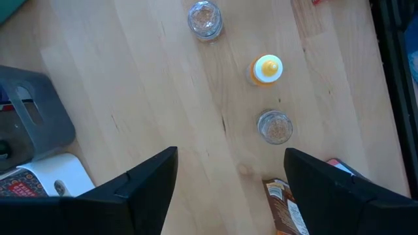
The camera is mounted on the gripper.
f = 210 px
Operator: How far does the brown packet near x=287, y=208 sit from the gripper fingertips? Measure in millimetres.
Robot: 197mm.
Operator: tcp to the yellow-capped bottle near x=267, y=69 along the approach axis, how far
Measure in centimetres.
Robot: 11.3cm.
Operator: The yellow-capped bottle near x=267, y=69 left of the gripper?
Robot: No.
